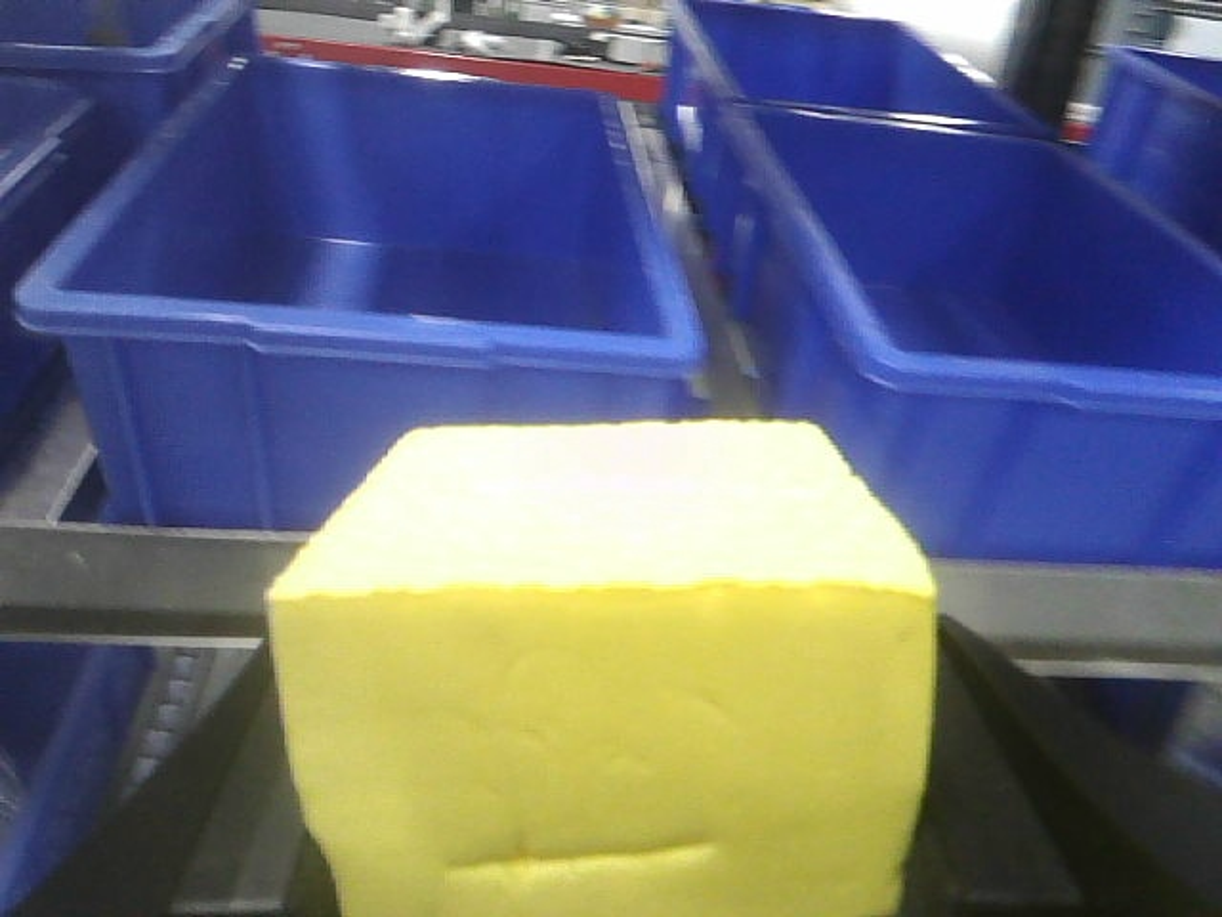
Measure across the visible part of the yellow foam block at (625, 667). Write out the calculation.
Physical size ≈ 5.8 cm
Edges: (275, 667), (936, 667)
Size in the image = 936 - 275 = 661 px
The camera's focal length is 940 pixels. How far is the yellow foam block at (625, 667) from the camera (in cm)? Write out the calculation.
Depth = focal length · physical size / size in the image = 940 · 5.8 / 661 = 8.2 cm
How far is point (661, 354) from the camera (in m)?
0.531
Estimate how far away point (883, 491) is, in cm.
59.8
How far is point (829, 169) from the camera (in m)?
0.942
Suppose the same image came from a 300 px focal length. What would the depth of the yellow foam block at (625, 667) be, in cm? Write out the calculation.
Depth = focal length · physical size / size in the image = 300 · 5.8 / 661 = 2.6 cm
